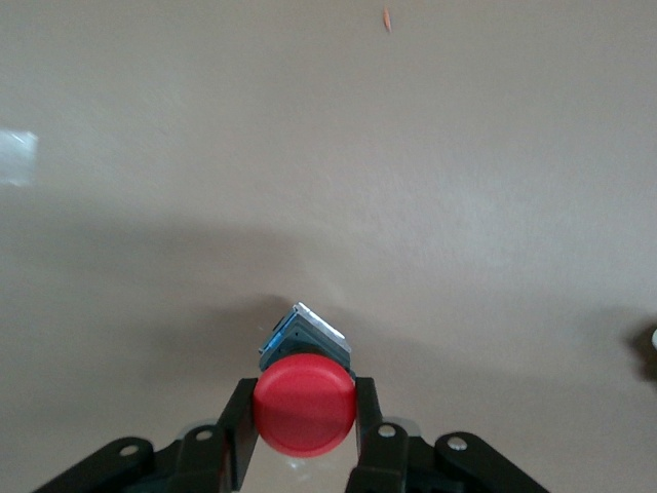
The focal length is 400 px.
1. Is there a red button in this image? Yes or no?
Yes.
